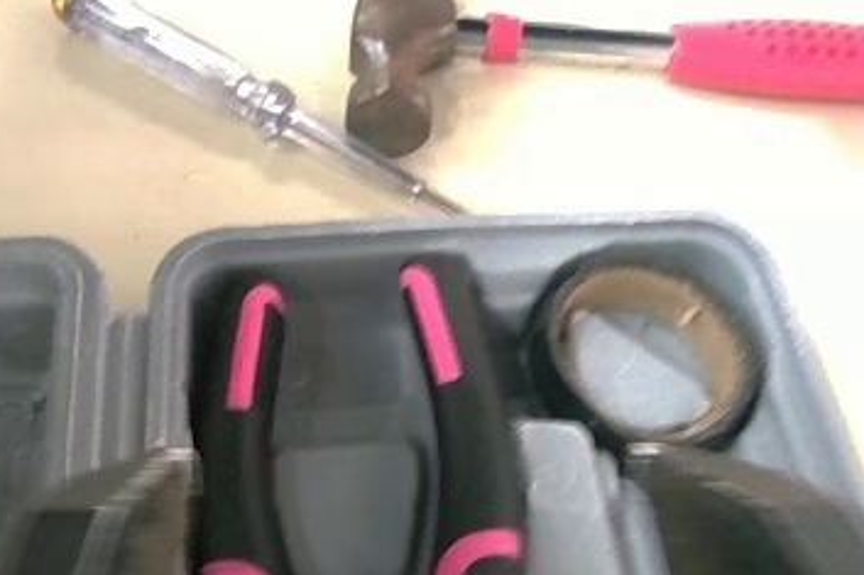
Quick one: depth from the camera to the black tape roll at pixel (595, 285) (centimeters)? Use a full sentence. The black tape roll at pixel (595, 285) appears at a camera distance of 18.3 cm.
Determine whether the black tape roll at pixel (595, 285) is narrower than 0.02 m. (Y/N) N
